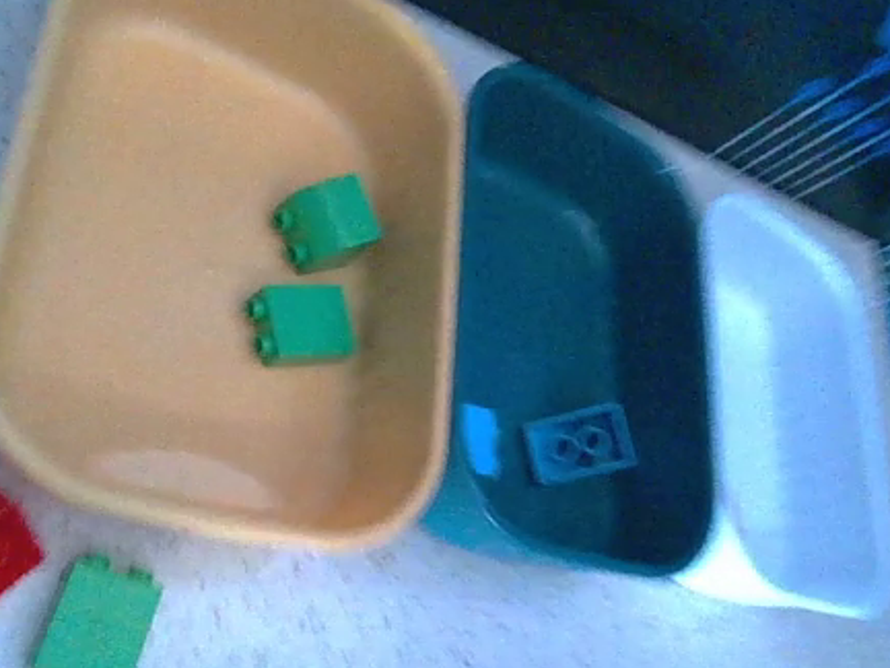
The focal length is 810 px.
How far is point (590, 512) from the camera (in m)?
0.430
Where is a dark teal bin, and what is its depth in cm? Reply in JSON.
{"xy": [582, 302], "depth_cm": 46.9}
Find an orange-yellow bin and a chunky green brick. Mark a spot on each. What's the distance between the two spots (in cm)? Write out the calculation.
Orange-yellow bin: pixel (207, 81), depth ≈ 35.3 cm
Chunky green brick: pixel (326, 223), depth ≈ 34.7 cm
Offset in the image plane ≈ 8.4 cm
Depth offset = 35.3 − 34.7 = 0.6 cm
Total distance = √(offset in the image plane² + depth offset²) = √(8.4² + 0.6²) = 8.4 cm
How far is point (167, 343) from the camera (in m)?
0.317
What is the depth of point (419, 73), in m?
0.360
